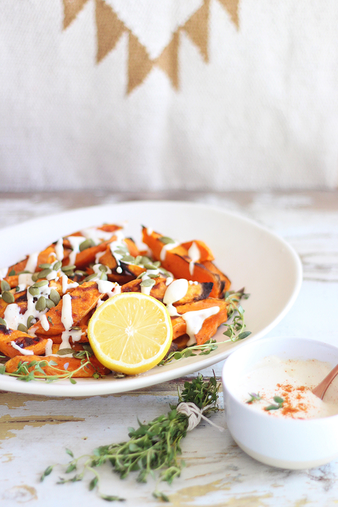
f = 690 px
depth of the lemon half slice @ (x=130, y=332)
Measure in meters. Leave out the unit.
0.499
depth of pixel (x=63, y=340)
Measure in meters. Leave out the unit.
0.524
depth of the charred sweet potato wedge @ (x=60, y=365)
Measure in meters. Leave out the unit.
0.503
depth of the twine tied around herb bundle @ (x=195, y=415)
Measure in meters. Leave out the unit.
0.481
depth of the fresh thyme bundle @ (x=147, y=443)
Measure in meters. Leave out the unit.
0.452
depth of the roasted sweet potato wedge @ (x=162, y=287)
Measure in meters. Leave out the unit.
0.554
